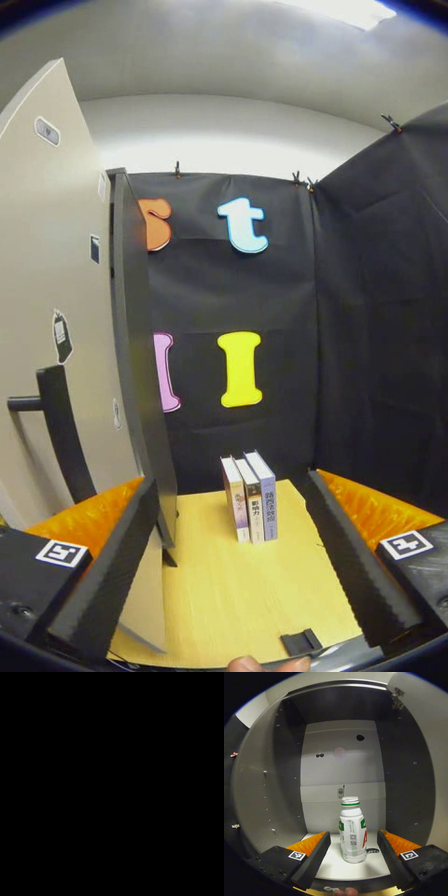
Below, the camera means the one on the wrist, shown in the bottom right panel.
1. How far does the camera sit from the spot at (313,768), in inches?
The range from the camera to the spot at (313,768) is 16.1 inches.
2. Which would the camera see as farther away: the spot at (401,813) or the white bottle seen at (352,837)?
Between the white bottle seen at (352,837) and the spot at (401,813), the one that lies farther from the camera is the spot at (401,813).
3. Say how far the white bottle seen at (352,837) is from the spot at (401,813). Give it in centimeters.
The direct distance between the white bottle seen at (352,837) and the spot at (401,813) works out to 17.6 centimeters.
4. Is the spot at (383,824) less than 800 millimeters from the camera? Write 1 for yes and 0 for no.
1
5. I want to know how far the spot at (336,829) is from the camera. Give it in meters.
The depth of the spot at (336,829) is 0.387 meters.
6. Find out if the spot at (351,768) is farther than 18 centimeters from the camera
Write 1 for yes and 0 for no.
1
